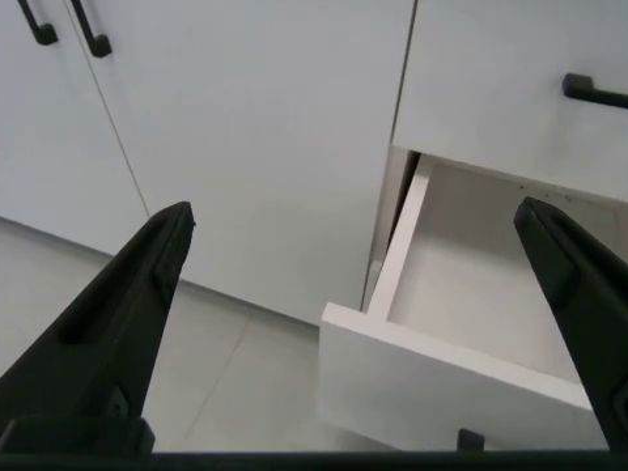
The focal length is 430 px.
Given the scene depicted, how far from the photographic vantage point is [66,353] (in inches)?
3.06

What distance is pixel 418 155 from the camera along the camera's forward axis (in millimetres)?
502

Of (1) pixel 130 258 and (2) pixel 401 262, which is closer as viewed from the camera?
(1) pixel 130 258

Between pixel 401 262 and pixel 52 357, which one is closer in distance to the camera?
pixel 52 357

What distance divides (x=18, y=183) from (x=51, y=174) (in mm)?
109

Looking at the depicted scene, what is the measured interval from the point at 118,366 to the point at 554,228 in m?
0.11

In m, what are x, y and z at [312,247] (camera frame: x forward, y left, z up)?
(0.614, 0.004, -0.018)

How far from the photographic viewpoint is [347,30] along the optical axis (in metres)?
0.39

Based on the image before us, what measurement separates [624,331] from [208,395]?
0.77 meters

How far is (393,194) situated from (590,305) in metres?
0.41

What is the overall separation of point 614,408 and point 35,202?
0.92 metres

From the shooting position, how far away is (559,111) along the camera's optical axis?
1.220 ft

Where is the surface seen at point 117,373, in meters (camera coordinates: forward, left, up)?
(0.081, 0.038, -0.026)

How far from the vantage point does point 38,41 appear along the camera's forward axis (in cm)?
50.5

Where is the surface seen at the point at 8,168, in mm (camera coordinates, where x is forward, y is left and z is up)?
(749, 532, 117)

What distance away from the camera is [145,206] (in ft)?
2.25

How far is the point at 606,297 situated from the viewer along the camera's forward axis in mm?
88

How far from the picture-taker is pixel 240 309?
0.86 meters

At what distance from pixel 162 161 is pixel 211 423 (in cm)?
44.9

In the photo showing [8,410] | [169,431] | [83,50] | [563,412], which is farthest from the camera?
[169,431]

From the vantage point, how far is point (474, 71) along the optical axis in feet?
1.23

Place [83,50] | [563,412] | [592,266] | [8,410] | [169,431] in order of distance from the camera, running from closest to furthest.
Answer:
[8,410] → [592,266] → [563,412] → [83,50] → [169,431]

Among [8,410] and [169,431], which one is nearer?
[8,410]
